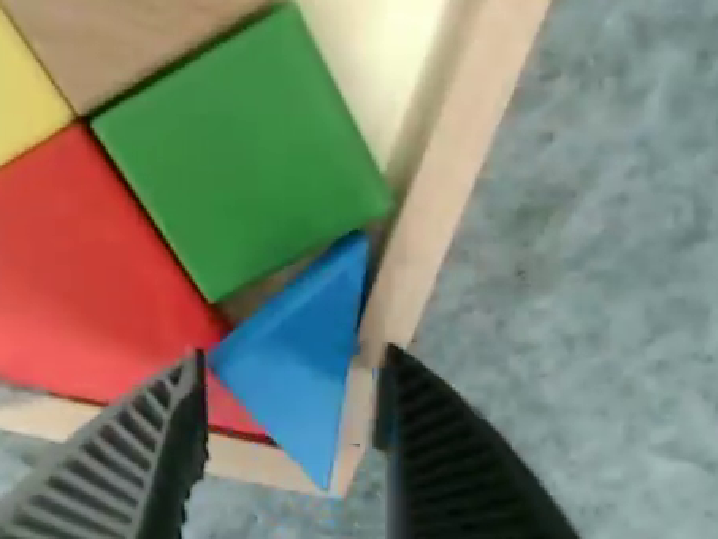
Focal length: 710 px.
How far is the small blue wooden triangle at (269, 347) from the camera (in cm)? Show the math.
Real size ≈ 2.3 cm
Edges: (224, 339), (351, 363)
Size in pixels = sqrt((351 - 224)^2 + (363 - 339)^2) = 129 px
Distance = focal length * real size / size in pixels = 710 * 2.3 / 129 = 12.7 cm
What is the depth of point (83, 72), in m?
0.106
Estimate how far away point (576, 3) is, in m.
0.106
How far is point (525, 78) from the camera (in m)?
0.111
